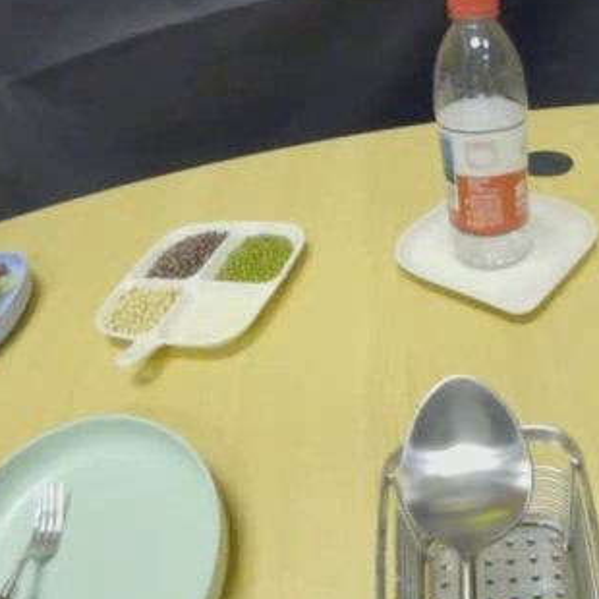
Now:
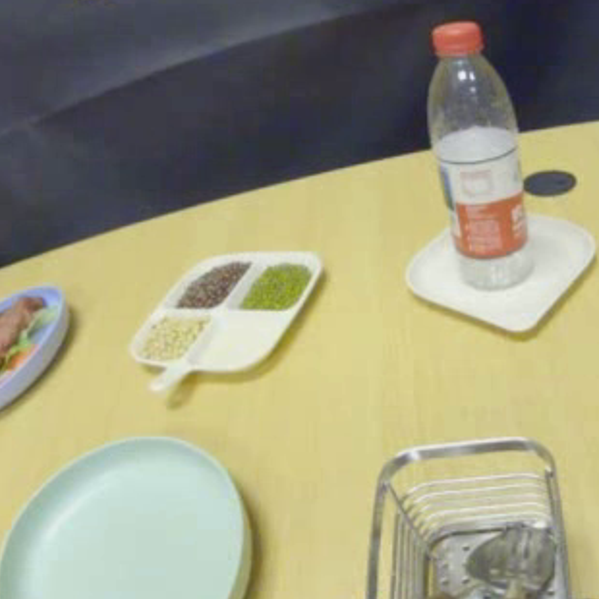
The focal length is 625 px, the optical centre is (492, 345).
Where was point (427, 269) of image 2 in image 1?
[419, 245]
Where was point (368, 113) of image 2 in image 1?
[357, 83]
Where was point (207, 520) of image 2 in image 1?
[179, 508]
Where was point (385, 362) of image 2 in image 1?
[372, 341]
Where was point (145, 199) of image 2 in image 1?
[118, 167]
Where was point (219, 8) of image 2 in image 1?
out of view
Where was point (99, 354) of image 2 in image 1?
[62, 325]
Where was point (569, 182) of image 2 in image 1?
[565, 164]
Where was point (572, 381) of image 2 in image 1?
[574, 368]
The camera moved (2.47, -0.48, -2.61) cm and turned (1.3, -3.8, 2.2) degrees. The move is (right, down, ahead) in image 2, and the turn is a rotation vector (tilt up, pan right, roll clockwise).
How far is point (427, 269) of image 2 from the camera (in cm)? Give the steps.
Match in image 1: (419, 245)
Lens distortion: too large to triangulate
Depth by eye: about 52.0 cm
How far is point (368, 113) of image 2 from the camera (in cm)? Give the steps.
Match in image 1: (357, 83)
Lens distortion: too large to triangulate
Depth by eye: about 81.0 cm
